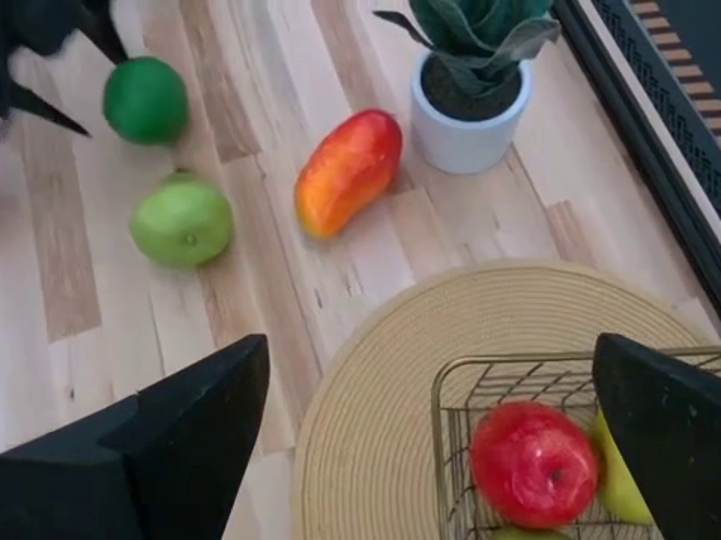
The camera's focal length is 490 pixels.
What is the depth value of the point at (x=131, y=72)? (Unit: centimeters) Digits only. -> 42.8
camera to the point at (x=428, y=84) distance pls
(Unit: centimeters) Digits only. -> 39.4
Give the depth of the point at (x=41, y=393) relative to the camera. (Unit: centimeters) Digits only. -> 41.4
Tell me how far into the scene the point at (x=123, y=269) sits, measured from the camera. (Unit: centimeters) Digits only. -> 44.1
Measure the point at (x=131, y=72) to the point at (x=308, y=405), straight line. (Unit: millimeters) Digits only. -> 319
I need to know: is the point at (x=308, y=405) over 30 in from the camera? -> No
